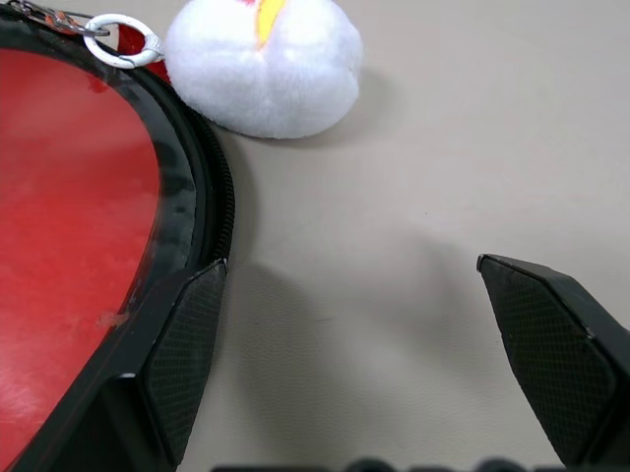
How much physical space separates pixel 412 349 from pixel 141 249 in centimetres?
8.6

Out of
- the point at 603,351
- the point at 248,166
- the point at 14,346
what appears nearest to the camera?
the point at 603,351

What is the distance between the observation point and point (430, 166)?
0.475 feet

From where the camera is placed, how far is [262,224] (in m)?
0.132

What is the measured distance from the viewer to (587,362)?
63mm

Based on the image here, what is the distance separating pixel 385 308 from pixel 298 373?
33mm

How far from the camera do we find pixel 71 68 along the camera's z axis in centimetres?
14.0

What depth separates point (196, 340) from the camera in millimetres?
77

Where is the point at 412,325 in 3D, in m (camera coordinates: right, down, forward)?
(0.032, 0.028, 0.119)

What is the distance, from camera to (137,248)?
0.113m

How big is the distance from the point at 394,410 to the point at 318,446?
2.3cm

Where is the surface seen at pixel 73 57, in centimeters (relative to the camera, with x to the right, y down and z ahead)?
(-8.6, -6.5, 14.0)

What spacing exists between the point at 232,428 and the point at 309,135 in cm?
9.6

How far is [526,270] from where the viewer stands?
82mm

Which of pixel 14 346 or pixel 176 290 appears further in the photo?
pixel 14 346

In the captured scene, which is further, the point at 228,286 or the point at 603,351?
the point at 228,286

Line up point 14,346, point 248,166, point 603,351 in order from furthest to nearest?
point 248,166 > point 14,346 > point 603,351

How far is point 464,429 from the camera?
10.6cm

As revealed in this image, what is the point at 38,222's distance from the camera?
117 millimetres

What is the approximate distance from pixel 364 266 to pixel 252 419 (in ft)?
0.185

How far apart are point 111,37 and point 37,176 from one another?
0.061m

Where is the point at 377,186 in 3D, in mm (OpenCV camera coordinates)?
(24, -18, 140)
